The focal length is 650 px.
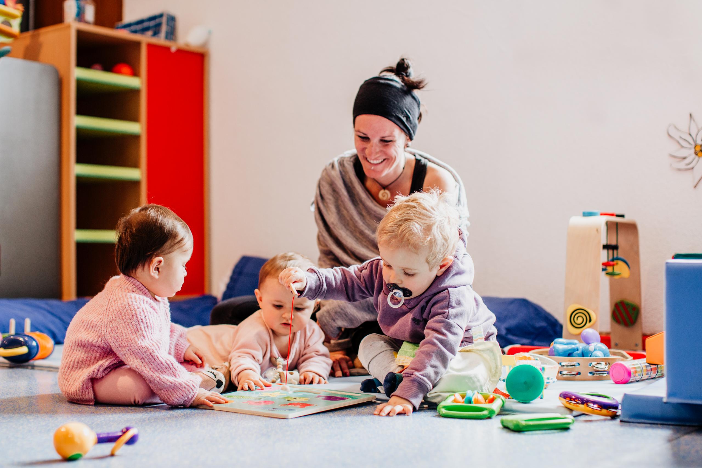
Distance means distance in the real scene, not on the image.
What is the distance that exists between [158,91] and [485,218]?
184 centimetres

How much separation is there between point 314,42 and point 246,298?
1.51m

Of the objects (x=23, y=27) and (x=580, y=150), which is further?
(x=23, y=27)

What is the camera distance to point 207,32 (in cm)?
341

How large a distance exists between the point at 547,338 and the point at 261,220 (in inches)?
61.3

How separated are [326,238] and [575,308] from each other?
2.43 ft

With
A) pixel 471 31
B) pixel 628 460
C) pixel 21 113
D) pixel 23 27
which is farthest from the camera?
pixel 23 27

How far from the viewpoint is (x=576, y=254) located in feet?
6.09

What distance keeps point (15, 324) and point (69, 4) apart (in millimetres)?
1676

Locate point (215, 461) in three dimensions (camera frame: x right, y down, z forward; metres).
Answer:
(-0.19, 0.31, 0.90)

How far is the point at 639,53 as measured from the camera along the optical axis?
6.97 ft

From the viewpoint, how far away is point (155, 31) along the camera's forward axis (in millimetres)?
3396

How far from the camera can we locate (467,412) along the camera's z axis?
118 cm

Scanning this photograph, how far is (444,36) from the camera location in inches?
100

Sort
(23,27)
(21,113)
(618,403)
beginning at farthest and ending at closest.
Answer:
(23,27) > (21,113) > (618,403)

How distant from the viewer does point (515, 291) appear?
2391 mm

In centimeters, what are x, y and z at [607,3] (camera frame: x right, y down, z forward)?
(86, -77, 218)

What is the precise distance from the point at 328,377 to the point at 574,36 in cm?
145

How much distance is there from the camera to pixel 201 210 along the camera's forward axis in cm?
347

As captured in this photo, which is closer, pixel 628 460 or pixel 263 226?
pixel 628 460

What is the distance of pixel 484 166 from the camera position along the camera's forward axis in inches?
96.4

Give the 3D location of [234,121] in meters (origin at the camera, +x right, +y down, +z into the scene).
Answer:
(-0.60, -0.58, 3.34)

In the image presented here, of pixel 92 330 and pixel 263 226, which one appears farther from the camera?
pixel 263 226
